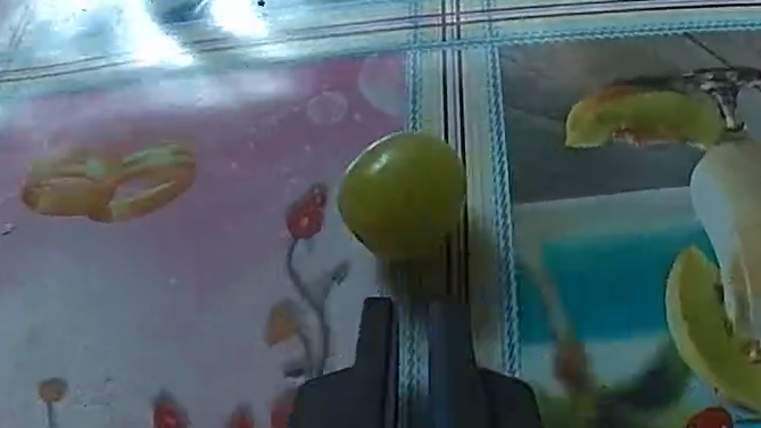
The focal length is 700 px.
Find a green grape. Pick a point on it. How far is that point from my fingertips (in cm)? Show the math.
Where the fingertips would meet: at (411, 337), depth ≈ 12.9 cm
Green grape: at (404, 187), depth ≈ 12.9 cm
Forward = object depth − fingertip depth = 12.9 − 12.9 = 0.0 cm
Right of the fingertips ≈ -0.1 cm
Down from the fingertips ≈ -2.9 cm
Distance = √(forward² + right² + down²) = √(0.0² + (-0.1)² + (-2.9)²) = 2.9 cm
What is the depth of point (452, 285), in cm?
13.8
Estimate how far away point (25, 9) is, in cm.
21.9
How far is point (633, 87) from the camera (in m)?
0.159
